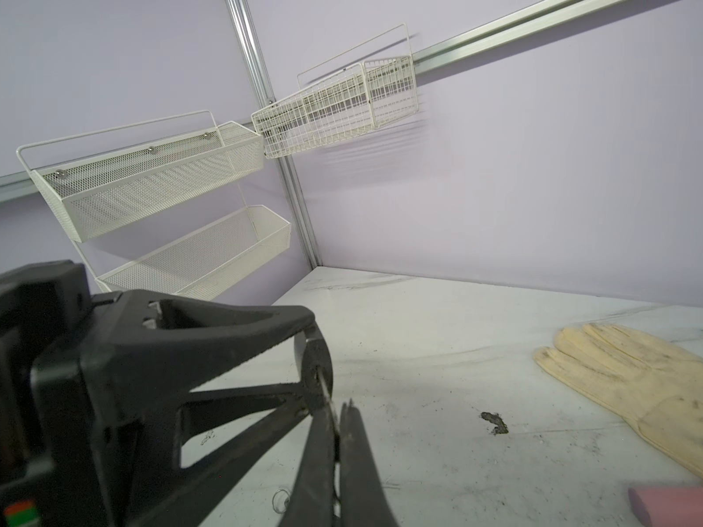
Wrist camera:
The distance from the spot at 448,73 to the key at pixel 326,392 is 0.525 m.
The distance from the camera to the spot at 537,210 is 0.508 m.
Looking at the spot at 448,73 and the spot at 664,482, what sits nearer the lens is the spot at 664,482.
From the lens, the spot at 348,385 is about 0.460 m away.
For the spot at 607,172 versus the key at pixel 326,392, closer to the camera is the key at pixel 326,392.
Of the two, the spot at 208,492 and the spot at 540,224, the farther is the spot at 540,224.
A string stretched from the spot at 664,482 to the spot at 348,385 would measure 0.332 m.
